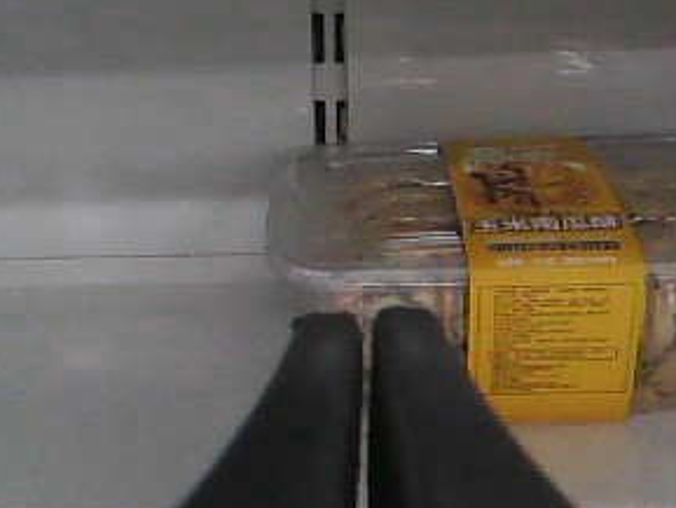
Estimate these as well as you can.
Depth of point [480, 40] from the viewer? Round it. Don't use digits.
sixty centimetres
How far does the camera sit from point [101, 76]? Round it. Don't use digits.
sixty-one centimetres
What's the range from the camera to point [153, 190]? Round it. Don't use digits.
sixty-four centimetres
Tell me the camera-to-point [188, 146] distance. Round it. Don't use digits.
sixty-three centimetres
